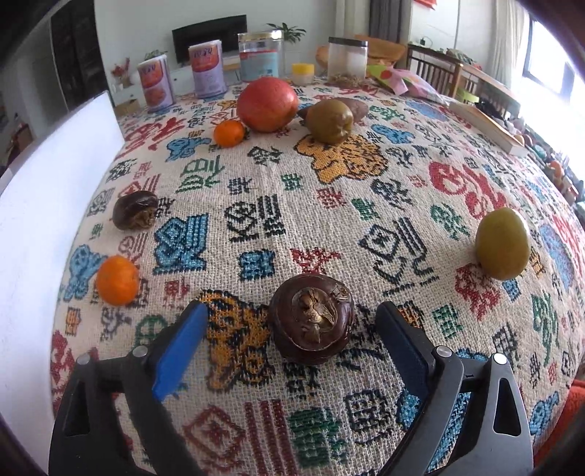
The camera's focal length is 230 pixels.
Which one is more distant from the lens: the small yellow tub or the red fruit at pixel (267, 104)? The small yellow tub
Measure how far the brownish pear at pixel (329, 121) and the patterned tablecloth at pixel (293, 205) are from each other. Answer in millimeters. ~102 mm
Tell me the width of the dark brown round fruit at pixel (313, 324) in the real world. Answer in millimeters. ~39 mm
